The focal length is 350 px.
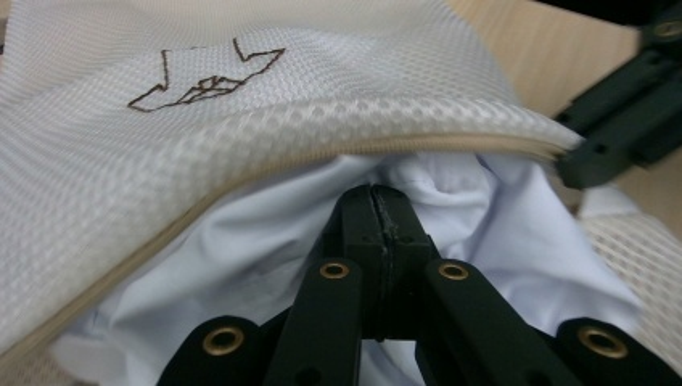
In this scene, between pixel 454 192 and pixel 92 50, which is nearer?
pixel 454 192

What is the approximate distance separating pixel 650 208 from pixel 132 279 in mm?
239

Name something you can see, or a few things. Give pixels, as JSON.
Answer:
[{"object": "embroidered line logo", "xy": [205, 76]}]

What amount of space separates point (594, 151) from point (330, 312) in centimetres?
9.4

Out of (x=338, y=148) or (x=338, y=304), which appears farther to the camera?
(x=338, y=148)

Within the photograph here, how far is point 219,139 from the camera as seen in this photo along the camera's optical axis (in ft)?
0.29

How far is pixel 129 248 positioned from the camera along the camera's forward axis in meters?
0.10

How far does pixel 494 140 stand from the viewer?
3.50 inches

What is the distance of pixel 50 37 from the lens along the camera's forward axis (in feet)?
0.82

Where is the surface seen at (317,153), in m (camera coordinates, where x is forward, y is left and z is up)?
(0.095, 0.006, 0.011)

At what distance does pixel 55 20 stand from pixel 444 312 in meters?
0.34

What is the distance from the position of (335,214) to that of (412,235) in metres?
0.02

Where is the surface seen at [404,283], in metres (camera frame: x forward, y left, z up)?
(0.077, -0.014, -0.020)

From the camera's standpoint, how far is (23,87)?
0.23 meters

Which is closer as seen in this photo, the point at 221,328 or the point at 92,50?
the point at 221,328

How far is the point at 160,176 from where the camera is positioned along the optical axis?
0.298ft

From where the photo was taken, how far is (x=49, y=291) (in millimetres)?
96

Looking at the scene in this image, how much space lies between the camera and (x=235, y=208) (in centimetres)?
8.3
